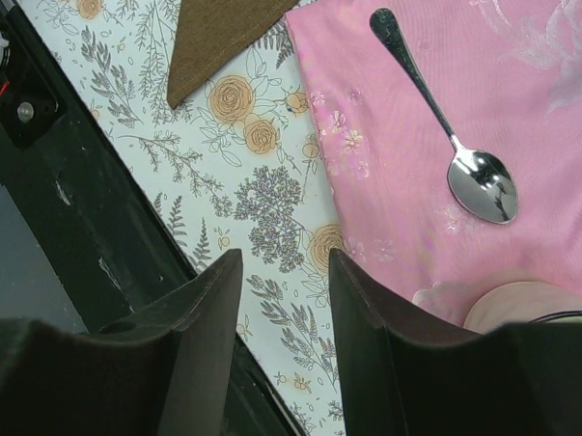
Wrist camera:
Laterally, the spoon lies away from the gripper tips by 12.5 centimetres right.
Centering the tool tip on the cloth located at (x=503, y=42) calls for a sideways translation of 14.3 centimetres right.
